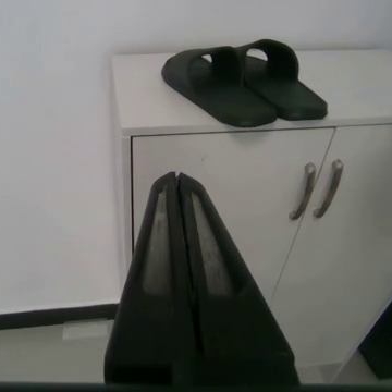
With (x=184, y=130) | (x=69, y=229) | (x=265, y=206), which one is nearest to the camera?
(x=184, y=130)

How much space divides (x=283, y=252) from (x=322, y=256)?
0.209 ft

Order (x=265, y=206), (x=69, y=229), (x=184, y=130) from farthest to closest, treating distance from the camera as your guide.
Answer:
1. (x=69, y=229)
2. (x=265, y=206)
3. (x=184, y=130)

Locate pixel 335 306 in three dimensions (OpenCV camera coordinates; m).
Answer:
(0.228, 0.184, 0.621)

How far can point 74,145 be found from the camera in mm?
584

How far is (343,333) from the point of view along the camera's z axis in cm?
69.6

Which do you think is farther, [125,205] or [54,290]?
[54,290]

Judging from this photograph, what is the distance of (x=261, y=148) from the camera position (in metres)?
0.38

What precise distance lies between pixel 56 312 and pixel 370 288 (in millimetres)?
659

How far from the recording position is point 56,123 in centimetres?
55.5

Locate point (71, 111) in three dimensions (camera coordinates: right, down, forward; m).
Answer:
(-0.201, -0.137, 0.551)

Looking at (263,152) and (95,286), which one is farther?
(95,286)

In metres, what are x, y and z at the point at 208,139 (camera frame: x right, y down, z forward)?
(0.011, -0.056, 0.350)

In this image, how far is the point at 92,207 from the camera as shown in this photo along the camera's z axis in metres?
0.67

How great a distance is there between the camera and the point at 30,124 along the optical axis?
545 millimetres

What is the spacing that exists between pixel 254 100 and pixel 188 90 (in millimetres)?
66

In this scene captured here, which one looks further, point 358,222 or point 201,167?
point 358,222

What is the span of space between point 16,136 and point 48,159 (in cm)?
6.4

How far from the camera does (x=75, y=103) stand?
1.787ft

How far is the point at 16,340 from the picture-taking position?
31.16 inches

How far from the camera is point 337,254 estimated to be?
527 mm

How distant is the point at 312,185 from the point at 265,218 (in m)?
0.07

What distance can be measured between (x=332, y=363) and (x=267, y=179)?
1.842 feet
